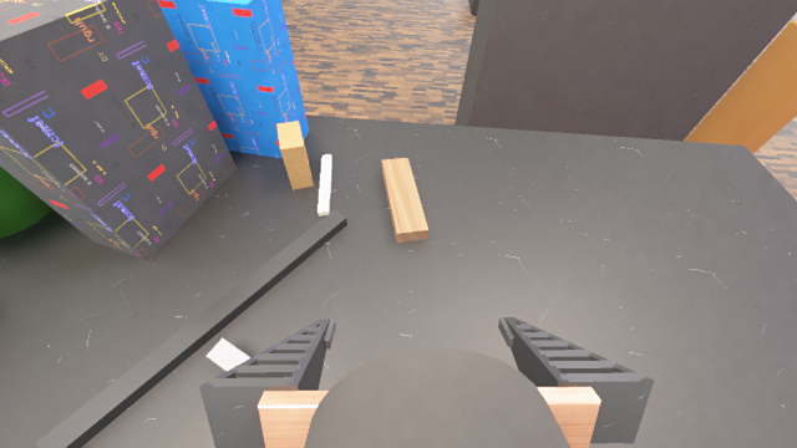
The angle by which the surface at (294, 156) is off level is 90 deg.
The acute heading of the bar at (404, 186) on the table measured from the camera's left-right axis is 80 deg.
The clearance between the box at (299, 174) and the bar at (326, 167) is 0.3 inches.
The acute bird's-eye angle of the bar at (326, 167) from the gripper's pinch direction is 85 deg.
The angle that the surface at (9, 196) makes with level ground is 60 deg.
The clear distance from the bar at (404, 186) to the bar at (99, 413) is 2.0 inches.
